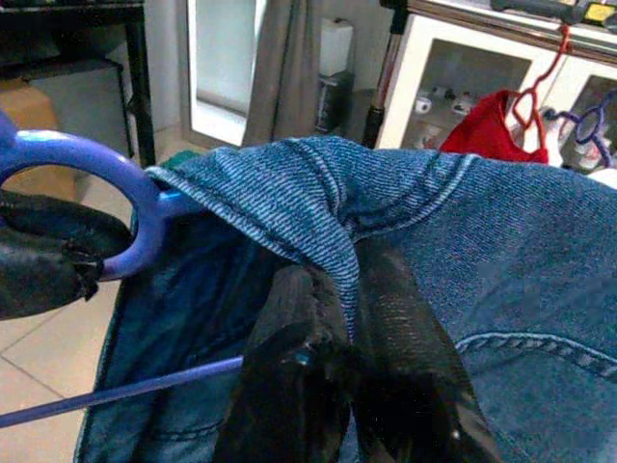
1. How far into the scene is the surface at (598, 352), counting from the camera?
4.5 inches
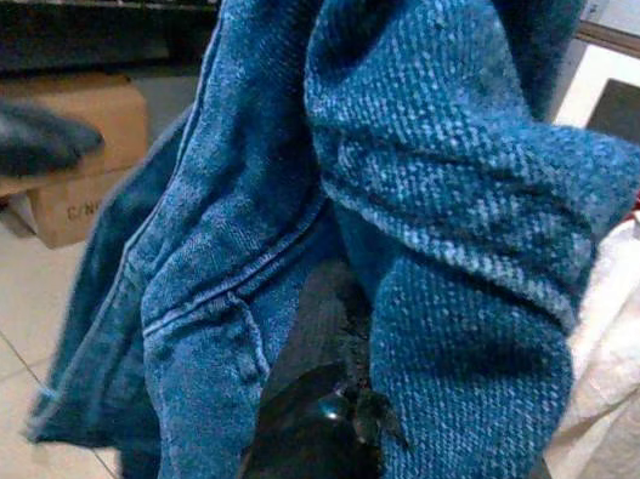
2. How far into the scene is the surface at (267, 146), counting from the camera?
3.8 inches
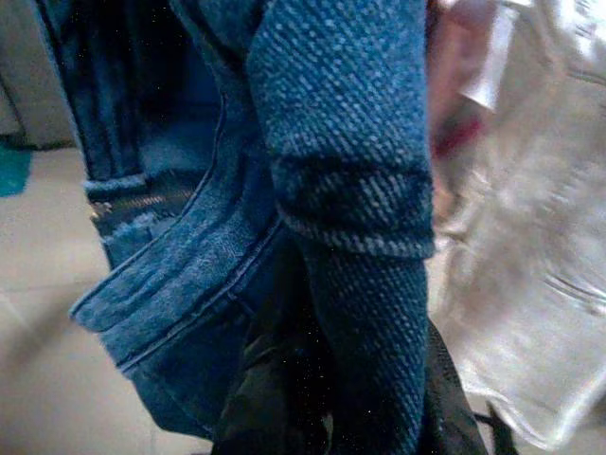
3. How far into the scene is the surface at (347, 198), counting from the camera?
2.2 inches
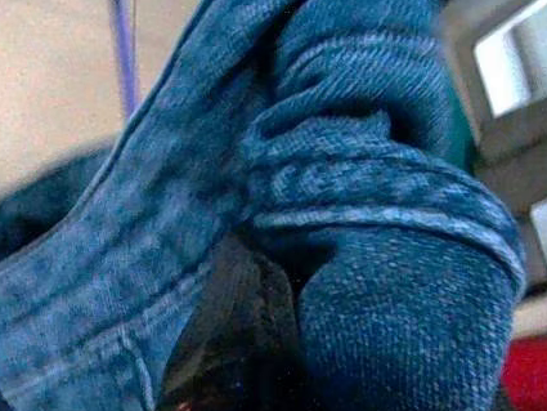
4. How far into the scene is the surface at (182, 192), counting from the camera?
3.9 inches
